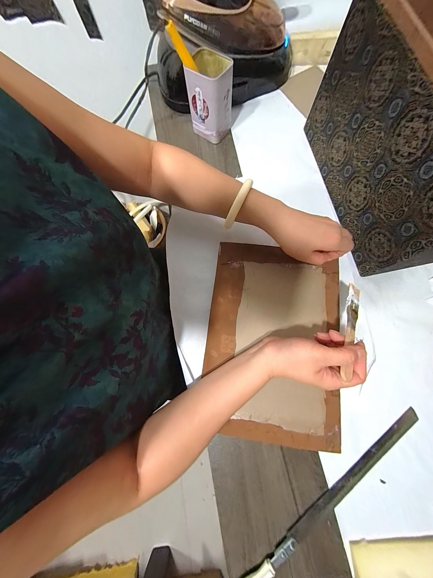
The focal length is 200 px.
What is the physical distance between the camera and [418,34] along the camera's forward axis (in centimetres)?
20.8

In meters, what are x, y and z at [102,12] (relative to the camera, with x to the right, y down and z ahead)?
(-0.229, -0.557, 0.396)

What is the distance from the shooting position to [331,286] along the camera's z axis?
0.348 metres

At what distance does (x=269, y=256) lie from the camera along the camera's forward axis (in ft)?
1.163

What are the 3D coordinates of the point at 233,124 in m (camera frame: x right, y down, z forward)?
(0.038, -0.366, 0.436)

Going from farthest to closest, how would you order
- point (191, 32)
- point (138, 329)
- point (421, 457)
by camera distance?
point (191, 32), point (421, 457), point (138, 329)

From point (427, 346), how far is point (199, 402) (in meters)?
0.389

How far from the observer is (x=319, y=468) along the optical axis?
0.298 m

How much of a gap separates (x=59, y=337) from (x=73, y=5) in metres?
0.655

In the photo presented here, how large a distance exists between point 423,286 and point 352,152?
0.268m

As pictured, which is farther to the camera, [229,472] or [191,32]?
[191,32]

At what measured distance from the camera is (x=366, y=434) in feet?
0.999

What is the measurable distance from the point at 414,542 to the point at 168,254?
0.563 meters

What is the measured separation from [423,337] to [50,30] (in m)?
0.936

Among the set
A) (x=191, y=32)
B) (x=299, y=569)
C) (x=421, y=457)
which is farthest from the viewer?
(x=191, y=32)

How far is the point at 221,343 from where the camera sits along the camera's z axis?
325 millimetres

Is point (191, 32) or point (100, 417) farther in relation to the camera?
point (191, 32)

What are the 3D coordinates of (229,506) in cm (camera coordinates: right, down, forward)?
(2.0, 32.1, 29.0)

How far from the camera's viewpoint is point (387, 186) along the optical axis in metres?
0.277

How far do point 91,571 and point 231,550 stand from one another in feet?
3.986

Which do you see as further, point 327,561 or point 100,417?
point 327,561

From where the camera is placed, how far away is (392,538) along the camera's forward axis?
0.276 meters

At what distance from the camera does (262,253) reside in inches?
14.03
